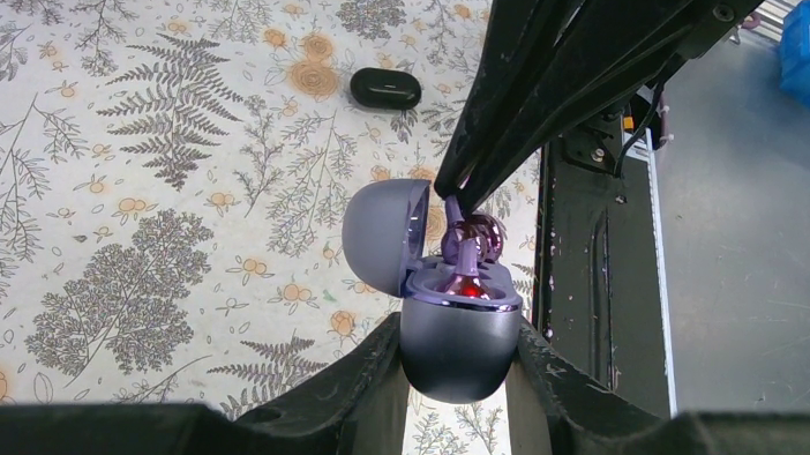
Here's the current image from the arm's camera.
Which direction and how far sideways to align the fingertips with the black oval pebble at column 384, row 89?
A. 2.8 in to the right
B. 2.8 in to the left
B.
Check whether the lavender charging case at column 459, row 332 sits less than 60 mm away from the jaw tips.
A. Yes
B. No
A.
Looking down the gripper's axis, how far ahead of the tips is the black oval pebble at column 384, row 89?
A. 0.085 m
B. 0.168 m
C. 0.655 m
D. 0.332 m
D.
